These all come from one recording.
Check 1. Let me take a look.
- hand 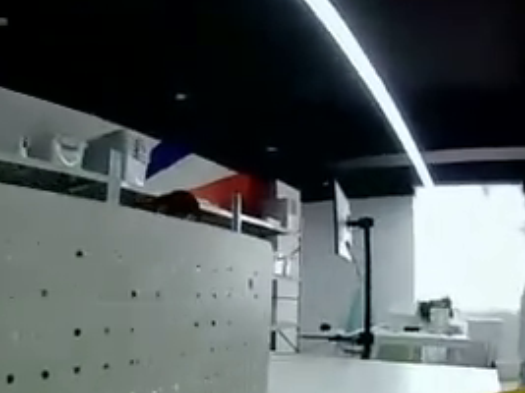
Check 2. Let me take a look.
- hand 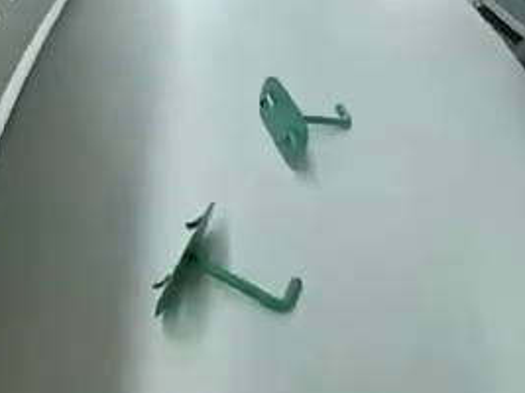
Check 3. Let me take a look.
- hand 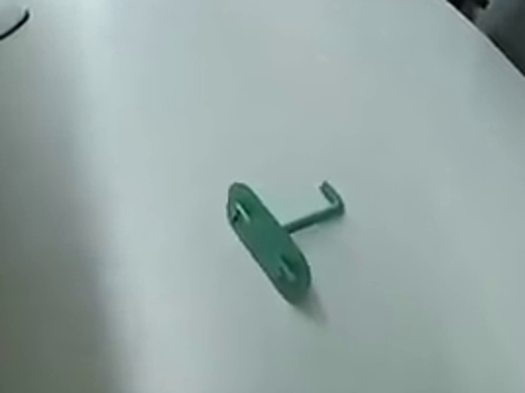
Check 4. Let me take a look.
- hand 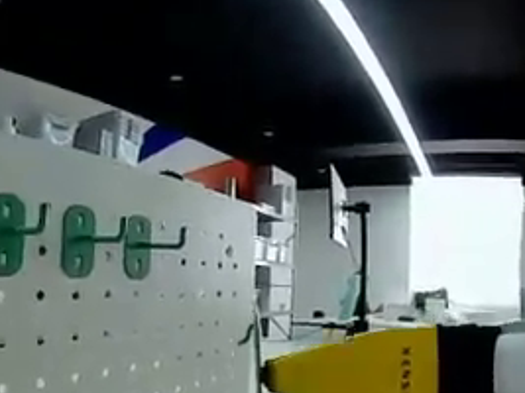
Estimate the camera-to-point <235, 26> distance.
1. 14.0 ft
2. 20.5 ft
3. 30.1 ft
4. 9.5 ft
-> 4
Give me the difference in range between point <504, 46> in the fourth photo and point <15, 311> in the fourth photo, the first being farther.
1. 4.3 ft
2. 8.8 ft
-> 2
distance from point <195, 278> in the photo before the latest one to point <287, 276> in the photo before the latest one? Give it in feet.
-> 0.1 ft.
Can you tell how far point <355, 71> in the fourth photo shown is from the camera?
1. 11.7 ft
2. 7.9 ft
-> 1
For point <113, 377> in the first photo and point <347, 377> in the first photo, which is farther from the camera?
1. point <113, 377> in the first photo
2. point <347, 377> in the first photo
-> 2
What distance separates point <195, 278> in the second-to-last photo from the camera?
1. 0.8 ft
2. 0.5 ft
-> 2
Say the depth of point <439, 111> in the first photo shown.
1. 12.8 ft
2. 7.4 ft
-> 1
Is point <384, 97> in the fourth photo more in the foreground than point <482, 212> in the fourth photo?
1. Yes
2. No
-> 1
